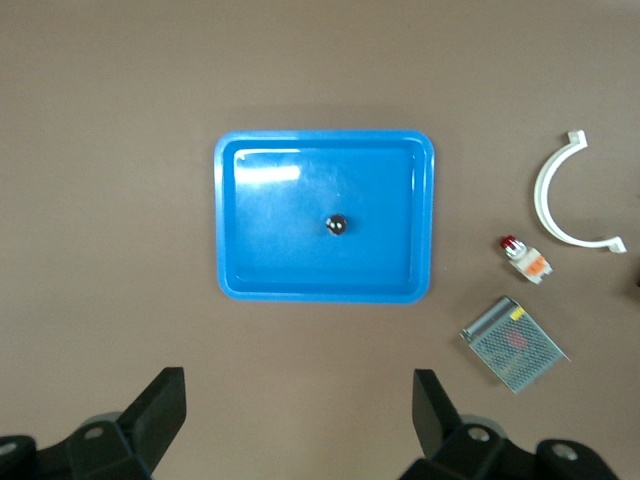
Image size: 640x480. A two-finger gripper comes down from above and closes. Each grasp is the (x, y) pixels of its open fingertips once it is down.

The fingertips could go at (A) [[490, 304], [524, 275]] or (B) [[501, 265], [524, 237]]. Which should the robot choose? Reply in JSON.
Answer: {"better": "B", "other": "finger_hits_object"}

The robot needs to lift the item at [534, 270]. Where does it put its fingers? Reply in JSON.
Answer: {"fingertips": [[507, 270], [534, 243]]}

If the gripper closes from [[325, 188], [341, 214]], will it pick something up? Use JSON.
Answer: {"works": false, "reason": "finger_hits_object"}

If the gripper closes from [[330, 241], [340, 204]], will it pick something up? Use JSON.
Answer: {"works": true}

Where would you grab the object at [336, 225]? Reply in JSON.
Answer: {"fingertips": [[321, 219], [352, 227]]}

